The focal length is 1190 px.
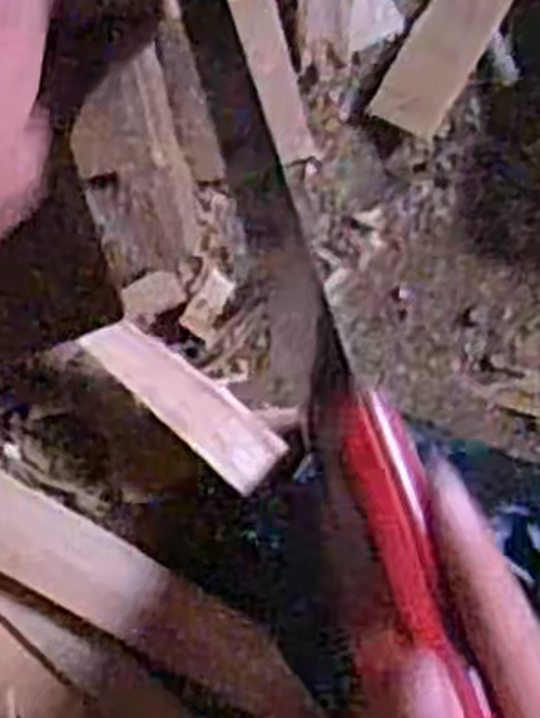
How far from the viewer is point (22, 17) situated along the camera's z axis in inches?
13.38

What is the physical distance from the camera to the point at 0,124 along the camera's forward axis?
13.53 inches

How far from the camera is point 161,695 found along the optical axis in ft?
1.748

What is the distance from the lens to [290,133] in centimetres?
51.2

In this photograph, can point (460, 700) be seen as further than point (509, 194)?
No

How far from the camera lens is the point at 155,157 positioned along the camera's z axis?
1.544 feet

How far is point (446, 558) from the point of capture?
12.65 inches

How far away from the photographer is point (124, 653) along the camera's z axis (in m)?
0.532

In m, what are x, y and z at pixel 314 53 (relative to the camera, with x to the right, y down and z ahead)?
(0.019, -0.132, 0.506)

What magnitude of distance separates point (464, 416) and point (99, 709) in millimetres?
205

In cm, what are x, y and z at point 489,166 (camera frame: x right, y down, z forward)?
(9.6, -8.4, 51.4)

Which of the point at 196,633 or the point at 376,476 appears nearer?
the point at 376,476

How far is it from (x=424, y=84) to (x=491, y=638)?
0.877 ft

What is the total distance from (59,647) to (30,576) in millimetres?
34

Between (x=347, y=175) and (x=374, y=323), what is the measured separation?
0.216ft

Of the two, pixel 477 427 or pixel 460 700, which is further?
pixel 477 427

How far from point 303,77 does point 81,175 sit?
0.110 metres

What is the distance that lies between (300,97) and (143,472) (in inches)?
6.93

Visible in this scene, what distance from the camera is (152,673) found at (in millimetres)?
532

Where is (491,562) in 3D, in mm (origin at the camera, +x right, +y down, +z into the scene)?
(60, 55, 324)

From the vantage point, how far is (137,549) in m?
0.527
